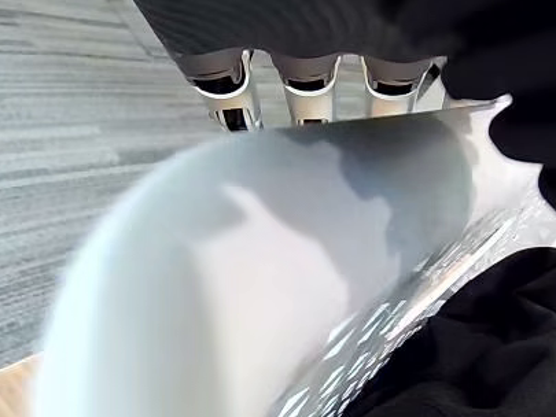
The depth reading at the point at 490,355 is 6.2 in.
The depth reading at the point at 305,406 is 3.4 in.
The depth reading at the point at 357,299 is 2.7 in.
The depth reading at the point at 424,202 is 3.2 in.
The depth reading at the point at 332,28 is 2.7 in.
